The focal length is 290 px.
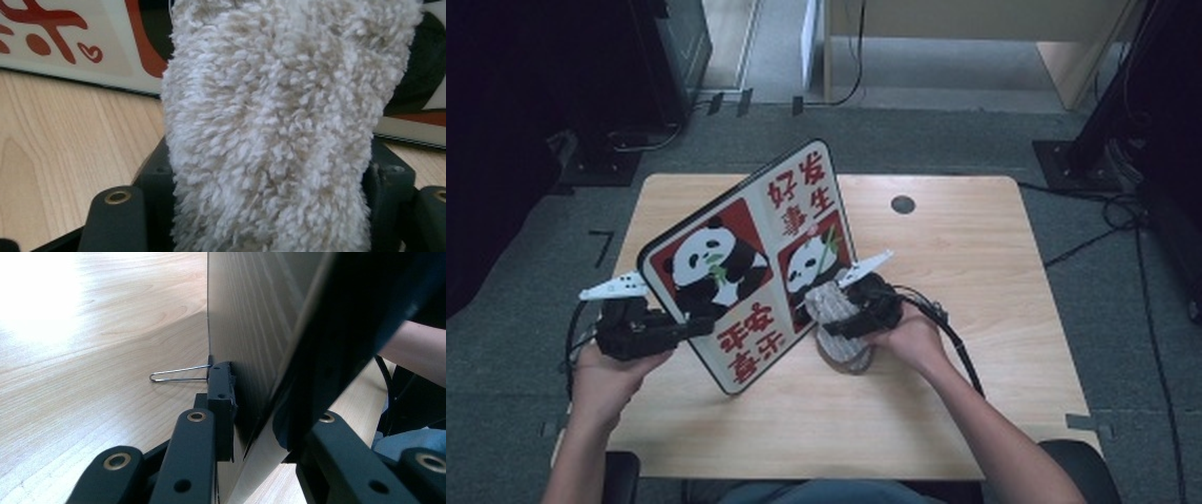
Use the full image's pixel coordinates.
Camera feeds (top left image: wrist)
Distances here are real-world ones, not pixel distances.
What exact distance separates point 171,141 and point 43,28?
0.327ft

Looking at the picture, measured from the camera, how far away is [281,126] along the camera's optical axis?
0.07m

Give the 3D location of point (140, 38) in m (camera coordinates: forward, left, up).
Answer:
(0.118, 0.033, 0.035)

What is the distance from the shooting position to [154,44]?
4.62 inches

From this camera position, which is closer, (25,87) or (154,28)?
(154,28)

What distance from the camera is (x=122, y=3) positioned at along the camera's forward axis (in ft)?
0.35

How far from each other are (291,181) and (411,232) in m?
0.03

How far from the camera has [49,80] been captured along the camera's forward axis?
174mm

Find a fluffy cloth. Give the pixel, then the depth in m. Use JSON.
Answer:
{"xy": [279, 123], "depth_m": 0.069}

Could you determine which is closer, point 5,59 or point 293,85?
point 293,85

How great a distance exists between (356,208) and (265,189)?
24 mm

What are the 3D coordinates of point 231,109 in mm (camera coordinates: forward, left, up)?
(72, -2, 4)

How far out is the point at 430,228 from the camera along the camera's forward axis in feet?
0.19

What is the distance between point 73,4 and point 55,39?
0.091 feet

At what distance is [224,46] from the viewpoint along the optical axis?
0.07 meters

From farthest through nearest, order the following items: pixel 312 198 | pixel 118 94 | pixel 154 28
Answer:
pixel 118 94 → pixel 154 28 → pixel 312 198

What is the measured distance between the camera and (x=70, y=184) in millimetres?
147

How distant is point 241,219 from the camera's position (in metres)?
0.07
